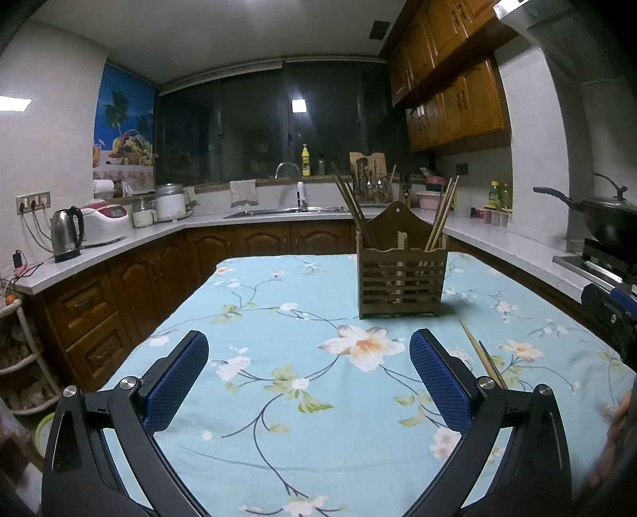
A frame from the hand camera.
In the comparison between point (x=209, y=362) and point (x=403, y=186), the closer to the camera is point (x=209, y=362).
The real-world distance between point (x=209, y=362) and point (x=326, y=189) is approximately 176 centimetres.
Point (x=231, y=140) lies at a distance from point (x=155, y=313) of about 162 centimetres.
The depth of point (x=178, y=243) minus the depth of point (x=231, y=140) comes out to -56 centimetres.
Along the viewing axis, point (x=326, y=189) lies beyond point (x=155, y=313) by 76 centimetres.
